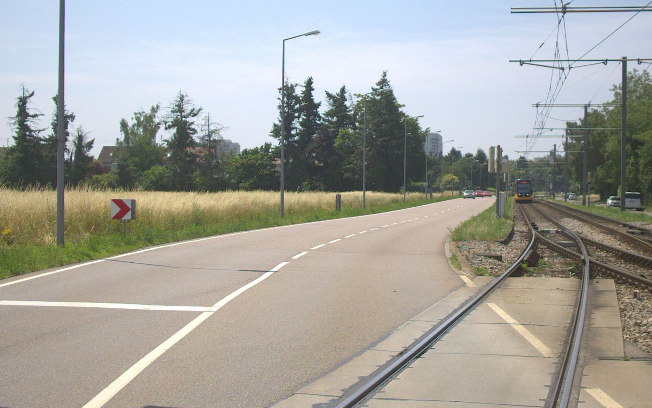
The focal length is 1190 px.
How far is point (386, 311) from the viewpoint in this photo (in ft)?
49.2

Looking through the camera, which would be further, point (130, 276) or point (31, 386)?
point (130, 276)

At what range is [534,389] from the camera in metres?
9.39

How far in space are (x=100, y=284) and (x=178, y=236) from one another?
13.9 m

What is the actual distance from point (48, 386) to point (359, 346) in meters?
3.58

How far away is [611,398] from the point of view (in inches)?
352

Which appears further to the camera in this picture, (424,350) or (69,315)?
(69,315)

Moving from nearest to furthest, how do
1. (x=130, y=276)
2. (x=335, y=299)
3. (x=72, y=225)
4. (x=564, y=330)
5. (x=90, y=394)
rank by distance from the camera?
(x=90, y=394)
(x=564, y=330)
(x=335, y=299)
(x=130, y=276)
(x=72, y=225)

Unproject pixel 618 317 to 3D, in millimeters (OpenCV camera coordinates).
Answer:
(3578, 1380, 14612)

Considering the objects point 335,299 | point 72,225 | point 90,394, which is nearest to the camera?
point 90,394

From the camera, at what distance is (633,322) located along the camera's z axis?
46.3ft

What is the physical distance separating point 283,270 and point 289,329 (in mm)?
8740

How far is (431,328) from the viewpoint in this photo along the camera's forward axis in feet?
43.9

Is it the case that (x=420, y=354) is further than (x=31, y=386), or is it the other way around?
(x=420, y=354)

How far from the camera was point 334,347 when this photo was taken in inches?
458

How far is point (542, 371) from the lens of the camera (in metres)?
10.3

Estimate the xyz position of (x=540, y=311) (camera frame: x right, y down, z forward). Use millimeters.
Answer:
(2740, 1365, 15237)

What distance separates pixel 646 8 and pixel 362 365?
97.7 ft

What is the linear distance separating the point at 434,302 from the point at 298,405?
7.76 metres

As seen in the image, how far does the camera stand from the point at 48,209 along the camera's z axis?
2610cm

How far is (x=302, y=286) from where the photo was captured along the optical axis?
716 inches

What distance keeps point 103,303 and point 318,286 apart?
168 inches

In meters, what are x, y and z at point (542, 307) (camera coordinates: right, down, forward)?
(2.86, 1.35, 15.79)
